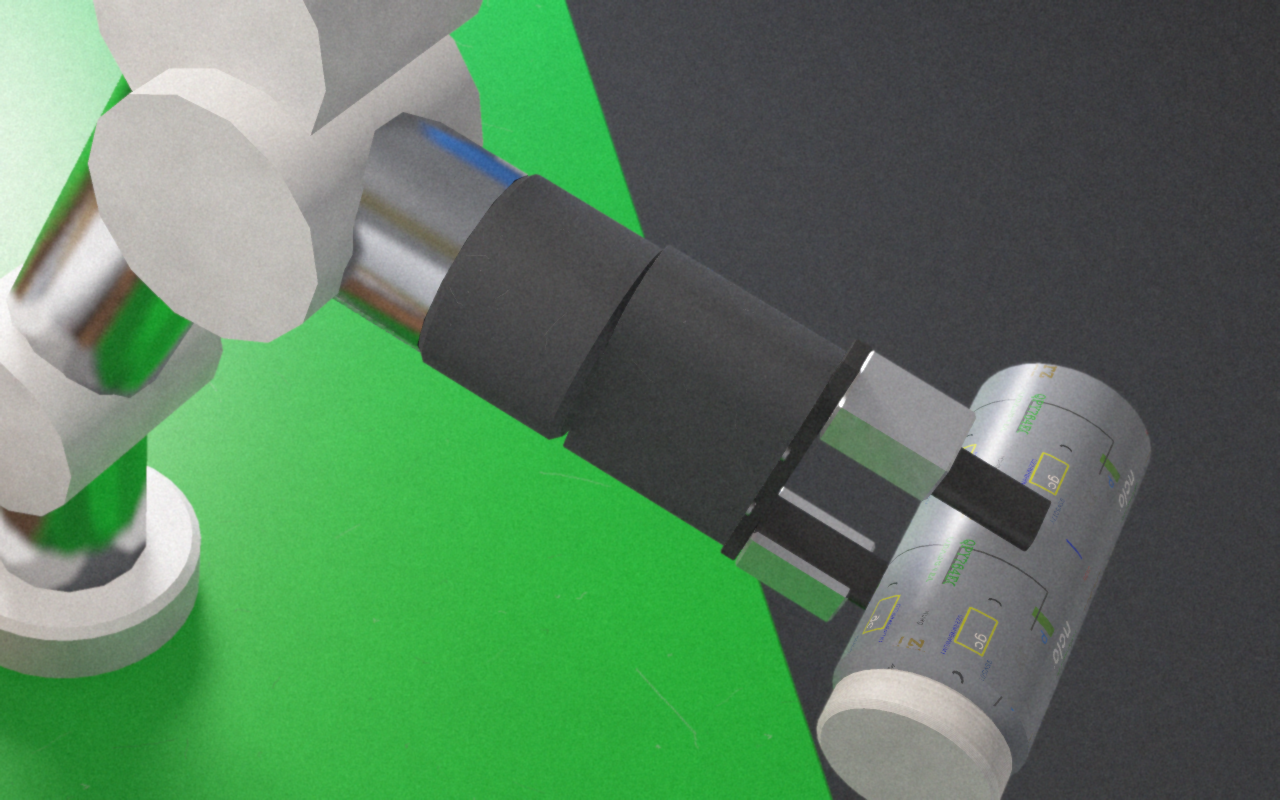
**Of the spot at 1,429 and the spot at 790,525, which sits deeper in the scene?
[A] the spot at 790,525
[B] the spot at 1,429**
[B] the spot at 1,429

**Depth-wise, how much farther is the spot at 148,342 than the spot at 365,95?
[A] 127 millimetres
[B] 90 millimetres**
[A] 127 millimetres

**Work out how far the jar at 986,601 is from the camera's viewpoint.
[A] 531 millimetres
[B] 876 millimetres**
[A] 531 millimetres

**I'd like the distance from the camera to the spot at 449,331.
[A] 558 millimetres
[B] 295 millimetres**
[A] 558 millimetres

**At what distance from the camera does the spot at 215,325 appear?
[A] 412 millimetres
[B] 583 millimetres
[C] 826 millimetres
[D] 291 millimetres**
[B] 583 millimetres

